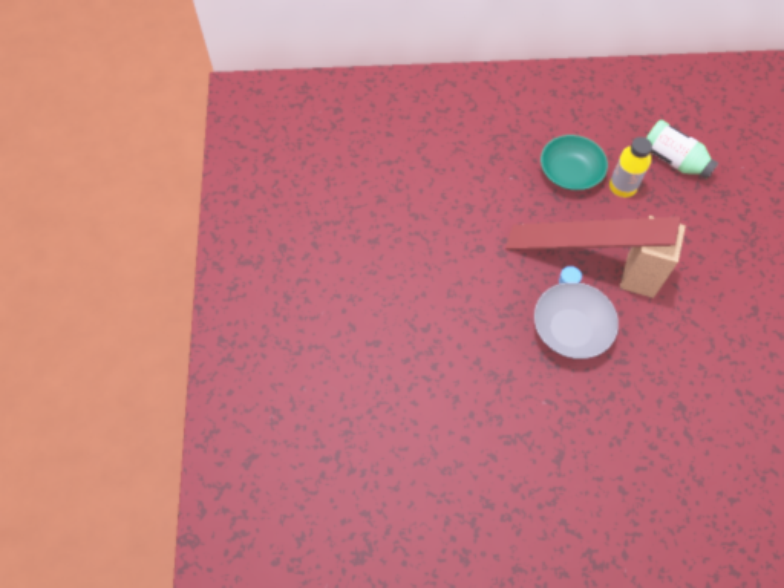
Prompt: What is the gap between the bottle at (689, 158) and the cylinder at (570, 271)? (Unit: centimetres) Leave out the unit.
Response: 25.7

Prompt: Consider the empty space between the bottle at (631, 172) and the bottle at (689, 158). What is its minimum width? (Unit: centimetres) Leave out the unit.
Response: 4.8

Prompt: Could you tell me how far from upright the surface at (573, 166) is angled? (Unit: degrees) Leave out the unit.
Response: 89

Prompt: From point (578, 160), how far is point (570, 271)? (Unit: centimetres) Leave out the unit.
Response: 22.0

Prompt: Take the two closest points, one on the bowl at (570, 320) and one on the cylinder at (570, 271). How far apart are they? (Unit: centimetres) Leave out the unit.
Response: 1.0

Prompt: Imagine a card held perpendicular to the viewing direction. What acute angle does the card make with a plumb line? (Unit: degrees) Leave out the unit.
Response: 63

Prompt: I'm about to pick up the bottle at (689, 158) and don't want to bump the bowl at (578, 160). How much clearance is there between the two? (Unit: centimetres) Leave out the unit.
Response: 6.8

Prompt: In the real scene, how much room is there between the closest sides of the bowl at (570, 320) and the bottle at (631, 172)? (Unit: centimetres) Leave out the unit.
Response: 19.3

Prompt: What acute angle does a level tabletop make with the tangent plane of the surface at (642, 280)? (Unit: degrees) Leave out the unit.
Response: 90

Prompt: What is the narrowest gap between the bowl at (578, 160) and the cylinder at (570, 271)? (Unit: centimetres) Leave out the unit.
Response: 13.5

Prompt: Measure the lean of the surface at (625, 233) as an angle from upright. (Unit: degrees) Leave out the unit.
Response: 58

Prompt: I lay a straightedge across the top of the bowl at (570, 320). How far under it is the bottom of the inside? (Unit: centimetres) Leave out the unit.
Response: 3.0

